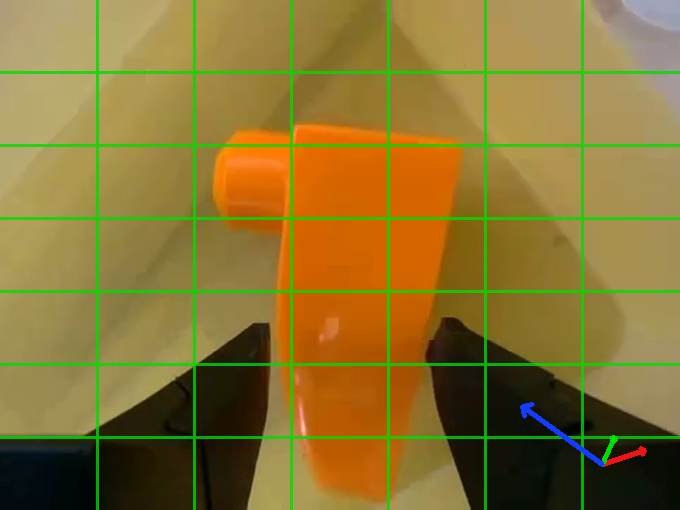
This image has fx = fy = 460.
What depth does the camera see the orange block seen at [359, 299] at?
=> 0.102 m.
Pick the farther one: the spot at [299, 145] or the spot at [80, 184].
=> The spot at [80, 184].
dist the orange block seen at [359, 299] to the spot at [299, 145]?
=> 0.036 m.
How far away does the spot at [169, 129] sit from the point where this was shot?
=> 0.138 m.
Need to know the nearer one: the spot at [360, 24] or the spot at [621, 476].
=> The spot at [621, 476].
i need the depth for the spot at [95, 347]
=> 0.157 m.
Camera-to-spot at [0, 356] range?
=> 0.162 m.
